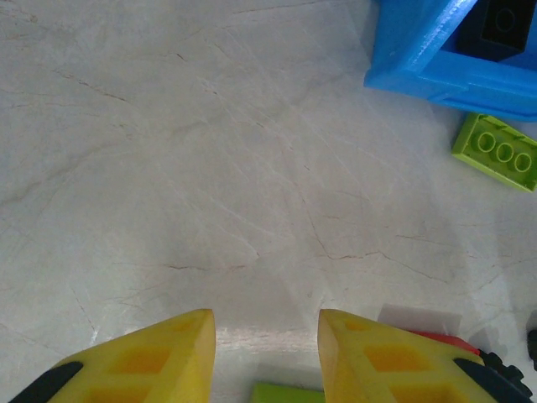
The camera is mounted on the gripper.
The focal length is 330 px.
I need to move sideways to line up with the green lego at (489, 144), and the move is 14.8 cm right.
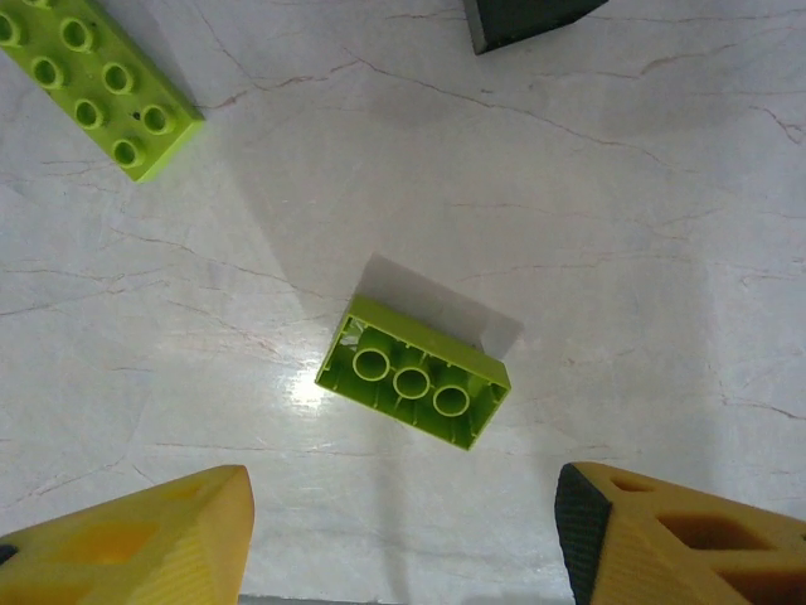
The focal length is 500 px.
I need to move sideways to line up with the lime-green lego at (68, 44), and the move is 10.2 cm left.
